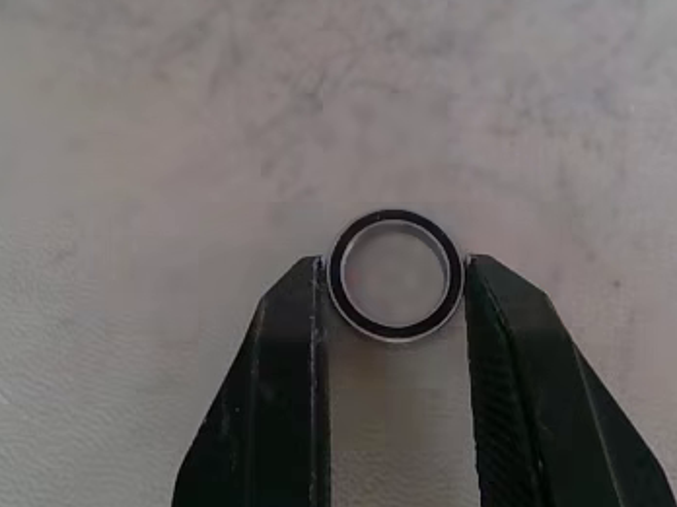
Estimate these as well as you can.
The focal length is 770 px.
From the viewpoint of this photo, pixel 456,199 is 4.9 inches away.
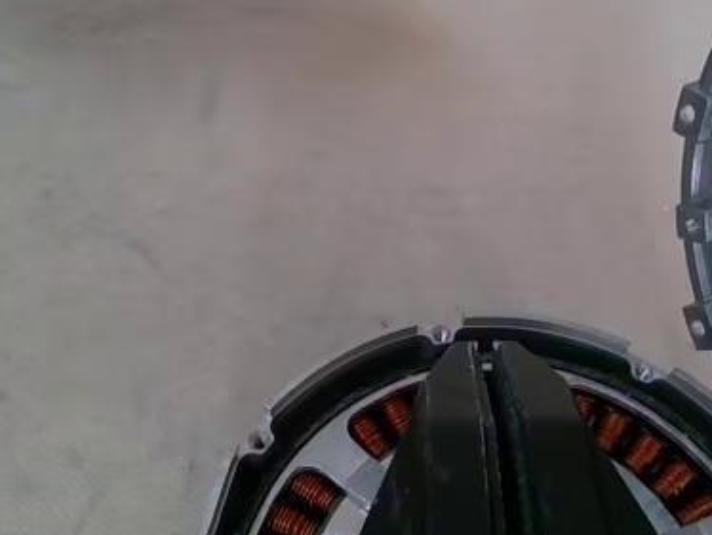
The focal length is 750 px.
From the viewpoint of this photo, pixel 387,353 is 4.5 inches away.
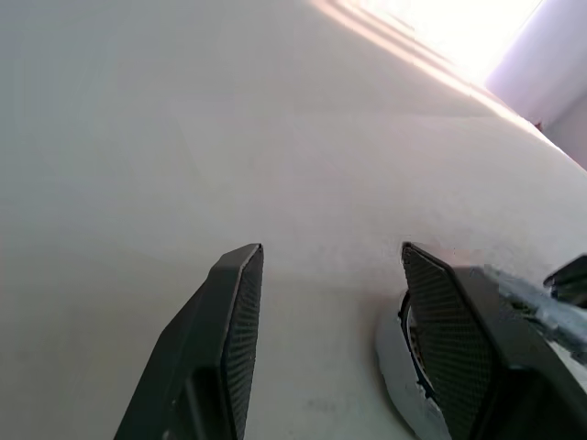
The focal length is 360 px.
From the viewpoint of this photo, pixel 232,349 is 2.5 inches away.
